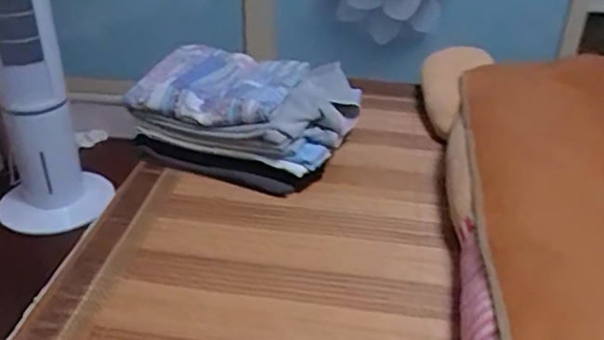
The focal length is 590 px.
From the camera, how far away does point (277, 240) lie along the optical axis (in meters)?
0.91

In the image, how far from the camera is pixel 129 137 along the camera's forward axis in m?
2.25

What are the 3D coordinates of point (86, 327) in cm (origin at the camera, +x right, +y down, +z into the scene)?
(-27.2, 19.9, 74.8)

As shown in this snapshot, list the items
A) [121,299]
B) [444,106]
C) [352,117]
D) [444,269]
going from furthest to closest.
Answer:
[444,106]
[352,117]
[444,269]
[121,299]

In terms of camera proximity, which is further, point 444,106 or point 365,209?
point 444,106

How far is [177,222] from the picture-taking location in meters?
0.95

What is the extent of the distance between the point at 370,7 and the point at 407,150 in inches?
36.97

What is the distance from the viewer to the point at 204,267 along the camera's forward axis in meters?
0.85

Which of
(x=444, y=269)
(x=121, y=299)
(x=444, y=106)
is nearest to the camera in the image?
(x=121, y=299)

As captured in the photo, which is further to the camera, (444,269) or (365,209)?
(365,209)

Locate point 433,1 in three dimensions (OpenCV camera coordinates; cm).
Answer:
(45.1, -57.9, 202.8)

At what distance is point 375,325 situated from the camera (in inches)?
30.69

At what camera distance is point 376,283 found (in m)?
0.84

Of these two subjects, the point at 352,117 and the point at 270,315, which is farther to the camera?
the point at 352,117

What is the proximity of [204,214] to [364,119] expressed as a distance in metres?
0.50

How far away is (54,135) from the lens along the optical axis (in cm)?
178.8

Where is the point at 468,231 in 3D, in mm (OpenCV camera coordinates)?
(235, 87, 834)

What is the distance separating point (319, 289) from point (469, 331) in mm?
222

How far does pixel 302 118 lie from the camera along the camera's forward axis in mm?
1032

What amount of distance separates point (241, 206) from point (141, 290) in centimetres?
25.0

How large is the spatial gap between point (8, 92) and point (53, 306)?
1.07 metres

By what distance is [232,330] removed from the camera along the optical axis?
2.482ft

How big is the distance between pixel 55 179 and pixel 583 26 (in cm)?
199.1
